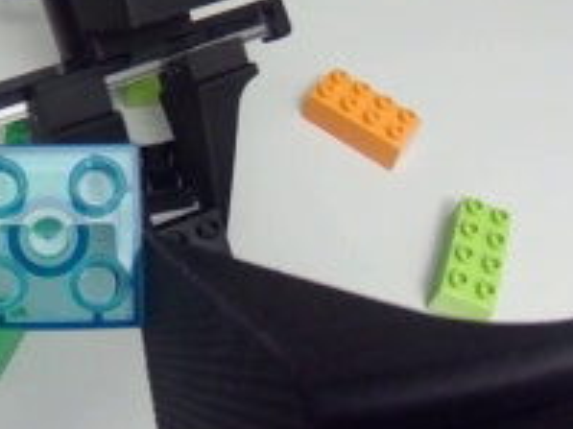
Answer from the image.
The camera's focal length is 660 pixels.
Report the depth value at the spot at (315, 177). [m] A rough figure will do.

It's 0.37 m away.

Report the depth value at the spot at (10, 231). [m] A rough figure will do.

It's 0.10 m away.

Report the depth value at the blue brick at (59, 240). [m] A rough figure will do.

It's 0.10 m away.

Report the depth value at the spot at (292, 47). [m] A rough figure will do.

It's 0.43 m away.

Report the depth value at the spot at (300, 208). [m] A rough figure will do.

It's 0.35 m away.

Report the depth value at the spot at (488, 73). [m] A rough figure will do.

It's 0.45 m away.

